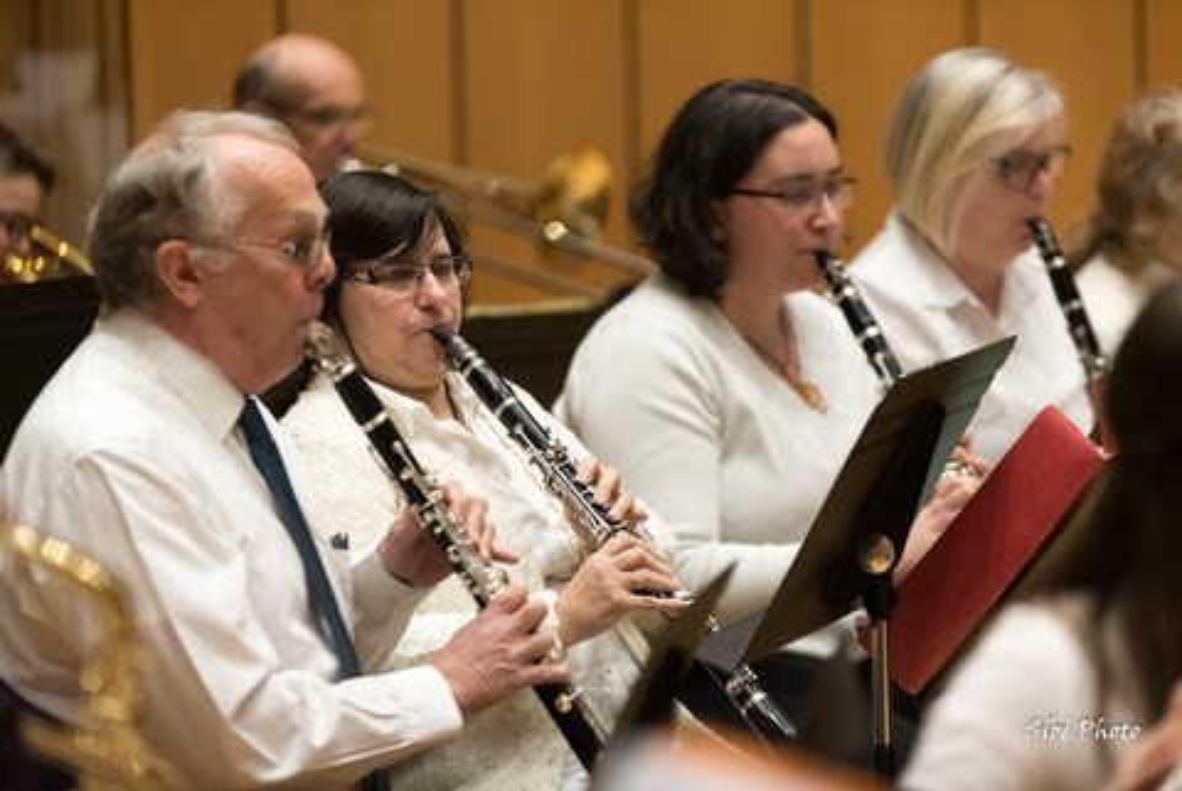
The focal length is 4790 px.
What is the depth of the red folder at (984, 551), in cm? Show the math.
Endpoints: (1085, 435), (891, 678)
True size: about 36.1 cm
Size in pixels = sqrt((1085 - 891)^2 + (678 - 435)^2) = 311 px
Depth = focal length * true size / size in pixels = 4790 * 36.1 / 311 = 556.0 cm
